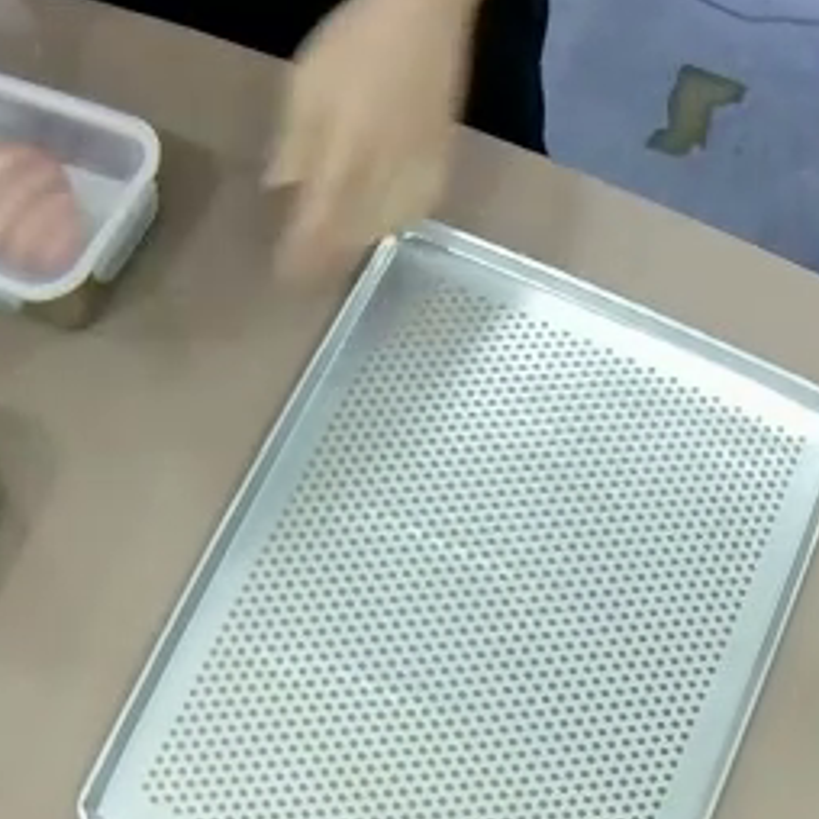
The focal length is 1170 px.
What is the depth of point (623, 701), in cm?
62.6
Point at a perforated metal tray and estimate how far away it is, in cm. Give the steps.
Position in the image: (485, 627)
Edges: (226, 513), (740, 746)
Apparent size = sqrt((740 - 226)**2 + (746 - 513)**2) = 564 px
Real size ~ 31.0 cm
Distance from the camera = focal length * real size / apparent size = 1170 * 31.0 / 564 = 64.3 cm
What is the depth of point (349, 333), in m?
0.68
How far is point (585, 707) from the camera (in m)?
0.62
